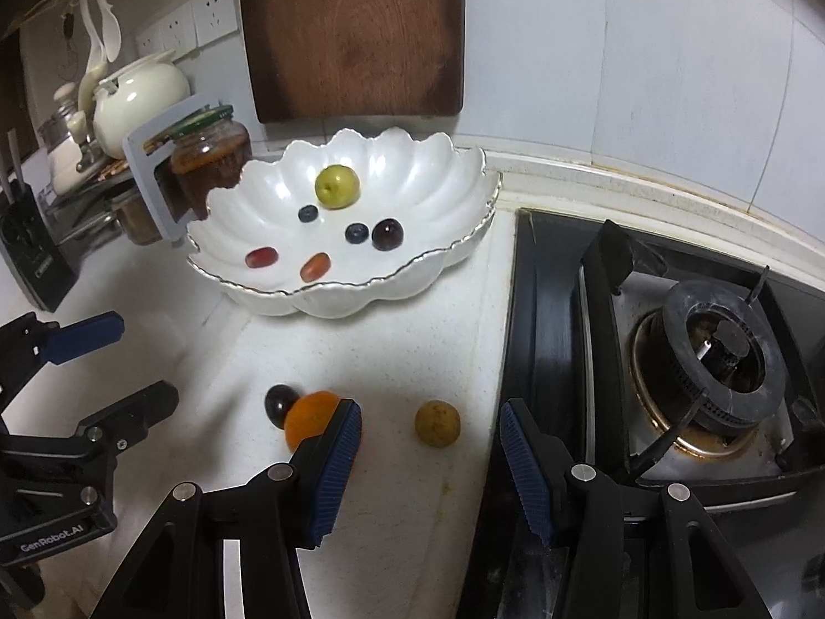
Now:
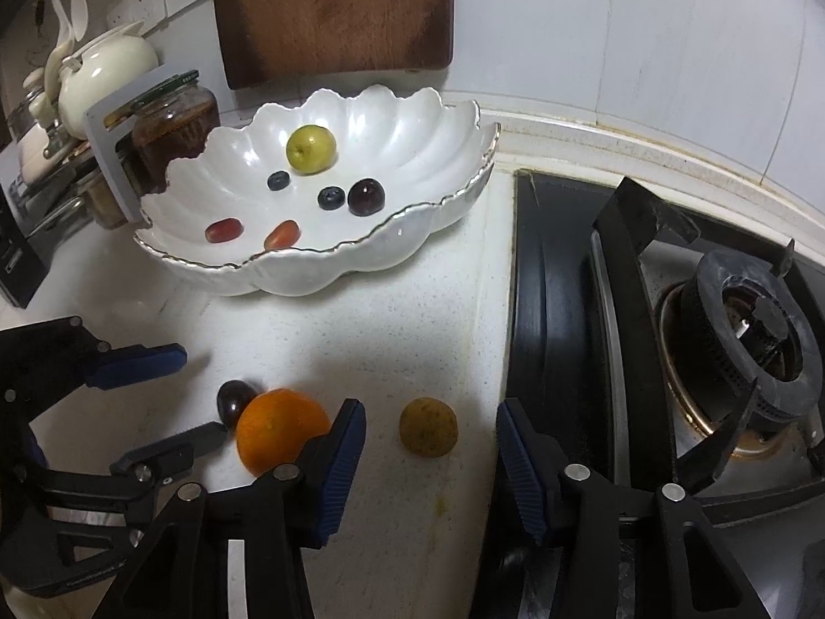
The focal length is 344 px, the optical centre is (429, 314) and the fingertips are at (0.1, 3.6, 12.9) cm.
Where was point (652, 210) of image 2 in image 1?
[629, 249]
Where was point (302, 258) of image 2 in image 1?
[344, 290]
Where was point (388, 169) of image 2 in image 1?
[406, 207]
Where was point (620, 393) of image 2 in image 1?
[591, 403]
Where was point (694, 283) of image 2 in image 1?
[661, 310]
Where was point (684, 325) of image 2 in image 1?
[653, 346]
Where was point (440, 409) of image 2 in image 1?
[447, 409]
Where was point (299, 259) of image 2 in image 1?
[341, 291]
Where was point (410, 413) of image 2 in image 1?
[424, 412]
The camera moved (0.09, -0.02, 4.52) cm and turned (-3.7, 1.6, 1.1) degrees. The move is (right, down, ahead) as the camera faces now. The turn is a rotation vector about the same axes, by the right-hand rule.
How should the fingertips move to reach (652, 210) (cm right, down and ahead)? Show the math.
In image 1: (629, 249)
Lens distortion: too large to triangulate
Depth ≈ 17.3 cm
Right of the camera ≈ 13.8 cm
Down from the camera ≈ -6.4 cm
From the fingertips = (right, down, depth) - fingertips = (13.8, -6.4, 17.3) - (0.1, 3.6, 12.9) = (13.7, -10.0, 4.4) cm
Between the fingers? no
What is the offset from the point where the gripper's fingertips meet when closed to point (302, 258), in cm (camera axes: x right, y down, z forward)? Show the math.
In image 1: (344, 290)
Lens distortion: too large to triangulate
Depth ≈ 13.8 cm
Right of the camera ≈ -5.4 cm
Down from the camera ≈ -2.4 cm
From the fingertips = (right, down, depth) - fingertips = (-5.4, -2.4, 13.8) - (0.1, 3.6, 12.9) = (-5.5, -6.0, 0.9) cm
Between the fingers? no
